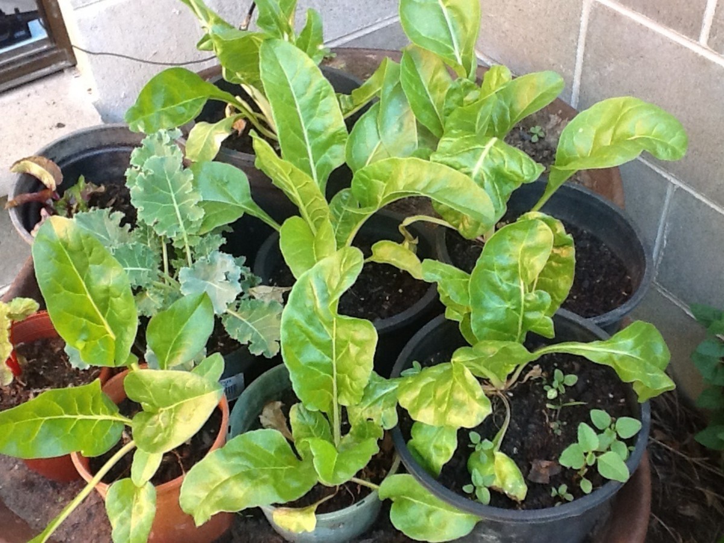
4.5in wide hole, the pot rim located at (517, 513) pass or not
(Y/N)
N.

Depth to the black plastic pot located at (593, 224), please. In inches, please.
50.1

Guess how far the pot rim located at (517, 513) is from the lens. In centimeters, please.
100.9

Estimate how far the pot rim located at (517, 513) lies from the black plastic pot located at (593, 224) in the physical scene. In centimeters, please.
39.7

